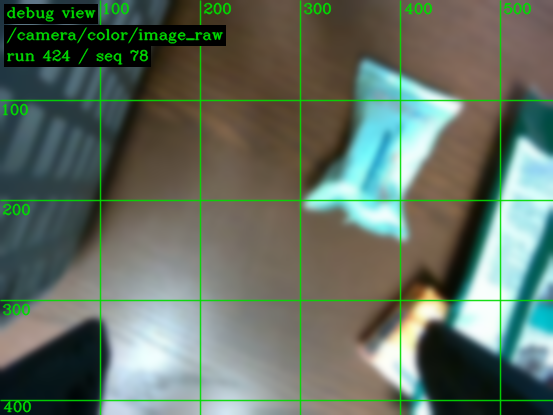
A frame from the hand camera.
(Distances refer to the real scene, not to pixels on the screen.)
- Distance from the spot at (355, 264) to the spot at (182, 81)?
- 20.5 cm.
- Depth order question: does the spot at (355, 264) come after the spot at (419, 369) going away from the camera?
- Yes.
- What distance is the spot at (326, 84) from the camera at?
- 31.0 cm.
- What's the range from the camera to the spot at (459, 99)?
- 32.3 cm.
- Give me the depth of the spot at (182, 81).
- 29.7 cm.
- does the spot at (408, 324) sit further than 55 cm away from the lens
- No.
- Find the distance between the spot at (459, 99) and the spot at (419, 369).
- 28.8 cm.
